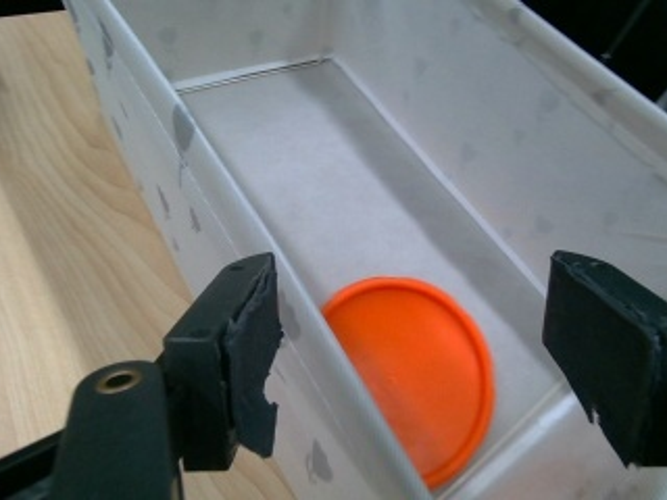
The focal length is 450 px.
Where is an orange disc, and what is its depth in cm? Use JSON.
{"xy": [413, 369], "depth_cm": 34.1}
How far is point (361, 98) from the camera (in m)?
0.514
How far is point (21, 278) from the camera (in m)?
0.326
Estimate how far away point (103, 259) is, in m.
0.347
